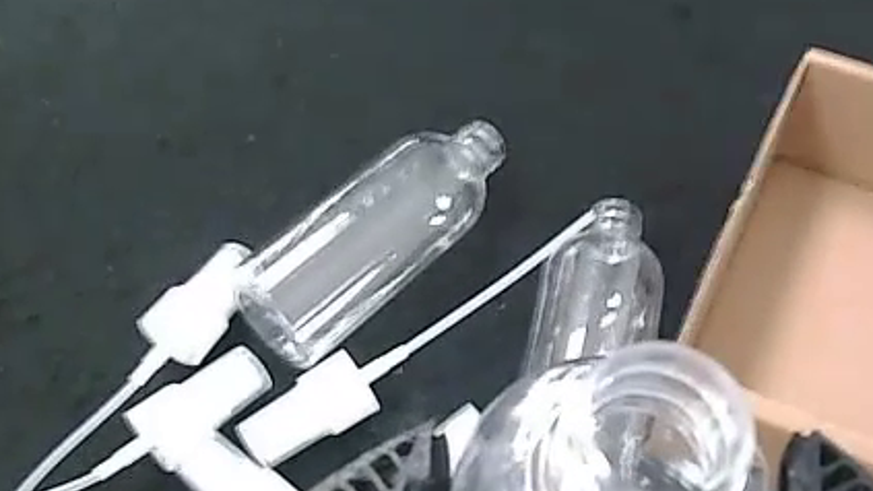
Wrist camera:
The physical width of the bottle at (360, 246) comes out to 4.1 cm.
End to end, the bottle at (360, 246) spans about 11.5 cm.
The bottle at (360, 246) lies at roughly 31.2 cm from the camera.
